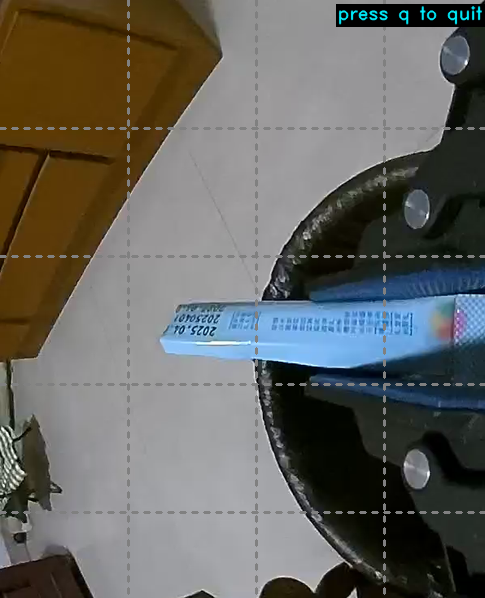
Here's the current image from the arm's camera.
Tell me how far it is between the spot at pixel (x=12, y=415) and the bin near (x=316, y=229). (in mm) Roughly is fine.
About 2160 millimetres apart.

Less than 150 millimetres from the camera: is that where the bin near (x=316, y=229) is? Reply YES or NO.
NO

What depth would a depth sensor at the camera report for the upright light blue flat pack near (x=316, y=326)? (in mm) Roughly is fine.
The upright light blue flat pack near (x=316, y=326) sits about 118 millimetres away.

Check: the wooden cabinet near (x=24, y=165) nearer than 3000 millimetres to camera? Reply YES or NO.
YES

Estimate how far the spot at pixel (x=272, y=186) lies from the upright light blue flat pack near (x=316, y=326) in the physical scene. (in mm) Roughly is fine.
Approximately 880 millimetres.

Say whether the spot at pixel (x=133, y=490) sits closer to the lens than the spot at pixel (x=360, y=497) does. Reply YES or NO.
NO

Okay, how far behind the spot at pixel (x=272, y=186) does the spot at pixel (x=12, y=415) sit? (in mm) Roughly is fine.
My estimate is 1097 millimetres.

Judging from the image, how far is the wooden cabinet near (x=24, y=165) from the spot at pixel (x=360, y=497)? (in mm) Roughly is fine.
The distance is about 1041 millimetres.

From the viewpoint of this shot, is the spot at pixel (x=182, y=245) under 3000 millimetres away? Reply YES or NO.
YES

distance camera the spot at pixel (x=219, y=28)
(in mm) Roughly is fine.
About 1060 millimetres from the camera.

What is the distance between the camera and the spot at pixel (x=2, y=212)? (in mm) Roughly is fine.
The camera is 1139 millimetres from the spot at pixel (x=2, y=212).

